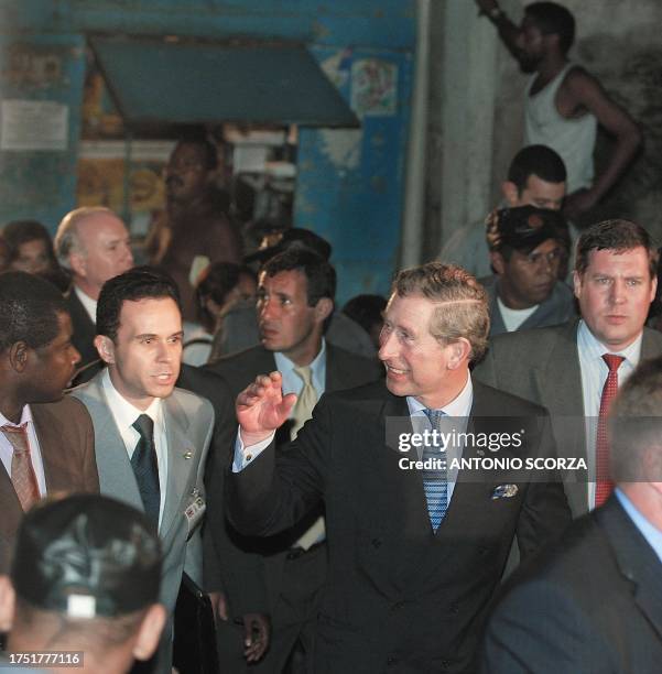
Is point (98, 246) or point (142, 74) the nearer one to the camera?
point (98, 246)

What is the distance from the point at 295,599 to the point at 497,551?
143cm

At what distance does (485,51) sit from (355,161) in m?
1.13

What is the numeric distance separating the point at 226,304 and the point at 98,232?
0.97 meters

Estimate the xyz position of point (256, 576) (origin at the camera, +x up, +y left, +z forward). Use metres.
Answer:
(-0.87, 0.27, 5.18)

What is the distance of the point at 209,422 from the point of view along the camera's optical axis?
480 centimetres

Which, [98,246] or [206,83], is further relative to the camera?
[206,83]

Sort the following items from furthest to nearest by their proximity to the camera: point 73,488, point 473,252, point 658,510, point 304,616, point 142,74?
1. point 142,74
2. point 473,252
3. point 304,616
4. point 73,488
5. point 658,510

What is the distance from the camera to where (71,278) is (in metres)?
6.52

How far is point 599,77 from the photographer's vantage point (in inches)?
350

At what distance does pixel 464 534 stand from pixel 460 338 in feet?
1.96

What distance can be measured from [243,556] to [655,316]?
6.65 feet

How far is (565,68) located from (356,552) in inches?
184

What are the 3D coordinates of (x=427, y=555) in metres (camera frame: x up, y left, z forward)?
(-0.63, -0.28, 4.11)

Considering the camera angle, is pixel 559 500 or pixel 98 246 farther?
pixel 98 246

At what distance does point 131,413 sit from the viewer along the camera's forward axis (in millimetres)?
4551

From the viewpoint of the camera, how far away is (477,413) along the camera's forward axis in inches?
170

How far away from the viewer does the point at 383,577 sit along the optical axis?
13.5 ft

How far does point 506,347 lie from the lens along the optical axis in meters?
4.91

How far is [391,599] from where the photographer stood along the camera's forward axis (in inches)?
162

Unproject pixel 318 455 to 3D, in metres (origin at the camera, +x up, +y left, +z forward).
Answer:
(-0.35, 0.04, 4.25)

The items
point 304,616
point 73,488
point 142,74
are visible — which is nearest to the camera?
point 73,488

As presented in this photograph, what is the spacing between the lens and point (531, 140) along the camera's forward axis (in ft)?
27.3
